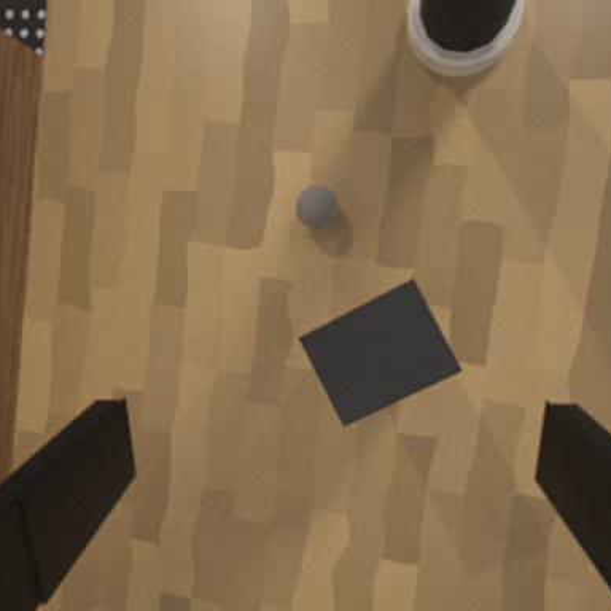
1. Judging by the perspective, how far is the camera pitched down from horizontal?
77°
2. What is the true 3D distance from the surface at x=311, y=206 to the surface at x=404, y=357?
18.2 centimeters
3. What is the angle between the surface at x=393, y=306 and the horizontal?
0°
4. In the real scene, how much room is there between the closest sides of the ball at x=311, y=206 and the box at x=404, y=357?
7.6 centimeters
